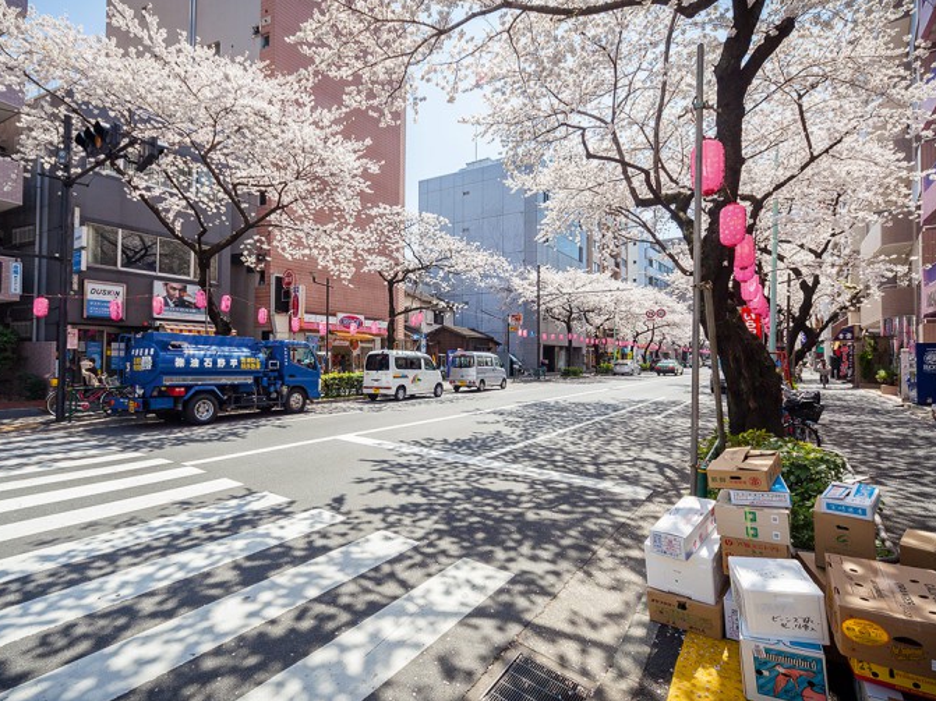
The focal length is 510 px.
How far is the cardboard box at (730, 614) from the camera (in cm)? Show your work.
Endpoints: (729, 588), (733, 640)
Real size ≈ 33.9 cm
Apparent size = √((733 − 729)² + (640 − 588)²) = 52 px
Depth = focal length × real size / apparent size = 510 × 33.9 / 52 = 332.5 cm
